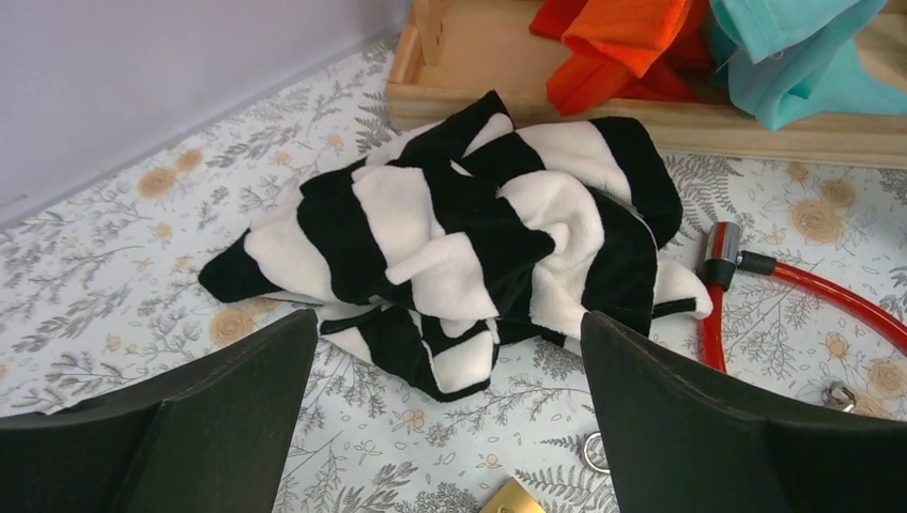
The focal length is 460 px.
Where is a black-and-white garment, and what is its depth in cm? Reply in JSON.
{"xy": [489, 230], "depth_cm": 32.0}
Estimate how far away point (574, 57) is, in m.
0.399
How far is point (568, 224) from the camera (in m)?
0.330
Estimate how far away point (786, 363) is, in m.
0.360
